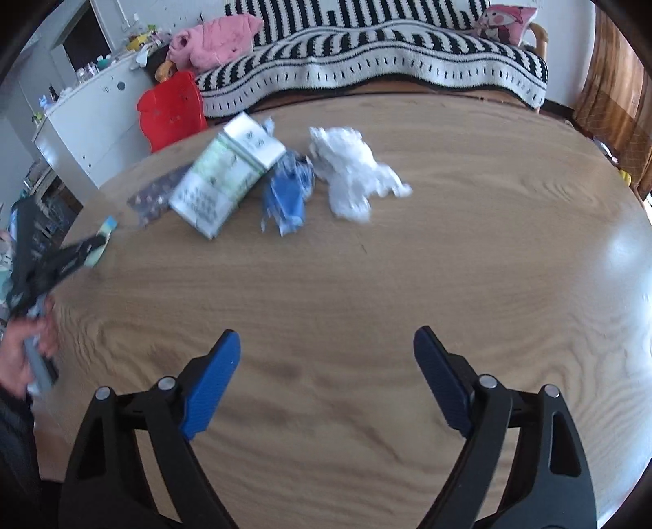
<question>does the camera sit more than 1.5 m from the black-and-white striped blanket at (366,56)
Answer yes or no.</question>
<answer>no</answer>
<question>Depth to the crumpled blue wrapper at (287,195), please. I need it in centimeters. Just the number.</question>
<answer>15.4</answer>
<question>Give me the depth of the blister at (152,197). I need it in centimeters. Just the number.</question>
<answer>25.3</answer>
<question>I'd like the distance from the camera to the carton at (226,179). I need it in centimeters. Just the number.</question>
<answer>17.3</answer>
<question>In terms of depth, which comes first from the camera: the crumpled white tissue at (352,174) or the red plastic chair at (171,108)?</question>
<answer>crumpled white tissue</answer>
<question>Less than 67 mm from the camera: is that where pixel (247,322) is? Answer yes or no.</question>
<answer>no</answer>
